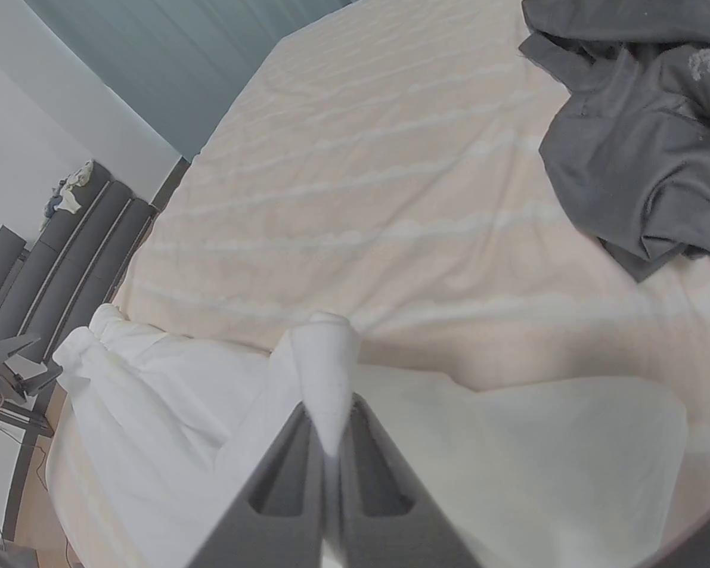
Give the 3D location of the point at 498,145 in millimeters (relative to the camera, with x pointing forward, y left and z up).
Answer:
(243, -129, 117)

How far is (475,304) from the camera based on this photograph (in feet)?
0.649

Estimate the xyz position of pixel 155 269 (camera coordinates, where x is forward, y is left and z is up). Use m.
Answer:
(0.456, 0.335, 0.016)

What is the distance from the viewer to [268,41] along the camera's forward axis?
119.0 centimetres

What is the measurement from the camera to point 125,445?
9.83 inches

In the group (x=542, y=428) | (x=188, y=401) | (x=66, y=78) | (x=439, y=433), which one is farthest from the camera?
(x=66, y=78)

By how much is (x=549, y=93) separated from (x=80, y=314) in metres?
2.108

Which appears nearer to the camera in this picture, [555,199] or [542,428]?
[542,428]

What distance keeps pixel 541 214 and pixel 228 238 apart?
0.354 meters

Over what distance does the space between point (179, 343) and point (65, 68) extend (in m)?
2.209

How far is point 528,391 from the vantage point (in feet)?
0.533

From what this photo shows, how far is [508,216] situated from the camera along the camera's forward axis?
0.702 ft

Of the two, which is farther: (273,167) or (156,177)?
(156,177)

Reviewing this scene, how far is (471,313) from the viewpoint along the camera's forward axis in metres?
0.196

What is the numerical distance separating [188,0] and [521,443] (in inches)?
73.68

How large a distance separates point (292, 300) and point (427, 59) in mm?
390

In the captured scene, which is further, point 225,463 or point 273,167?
point 273,167

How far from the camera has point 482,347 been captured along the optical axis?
7.28 inches

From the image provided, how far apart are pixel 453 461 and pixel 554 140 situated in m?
0.241

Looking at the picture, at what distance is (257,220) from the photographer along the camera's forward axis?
1.208ft

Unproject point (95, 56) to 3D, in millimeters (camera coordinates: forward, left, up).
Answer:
(1141, 1570, 1335)

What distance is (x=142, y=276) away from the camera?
1.538 ft

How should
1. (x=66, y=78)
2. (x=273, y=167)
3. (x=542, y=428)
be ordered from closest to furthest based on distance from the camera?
(x=542, y=428)
(x=273, y=167)
(x=66, y=78)
